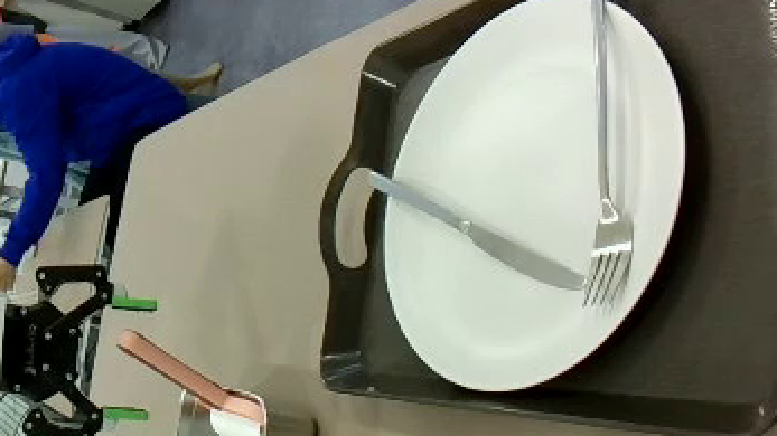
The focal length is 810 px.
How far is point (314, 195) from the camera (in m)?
0.761
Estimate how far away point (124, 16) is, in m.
4.516
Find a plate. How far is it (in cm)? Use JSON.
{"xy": [502, 141], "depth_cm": 52.9}
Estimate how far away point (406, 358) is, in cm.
59.0
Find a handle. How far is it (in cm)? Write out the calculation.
Position in the image: (137, 347)
Endpoints: (119, 336), (261, 422)
Size in the image = sqrt((261 - 119)^2 + (422 - 336)^2) = 166 px
True size ≈ 14.0 cm
Depth = focal length * true size / size in the image = 810 * 14.0 / 166 = 68.3 cm
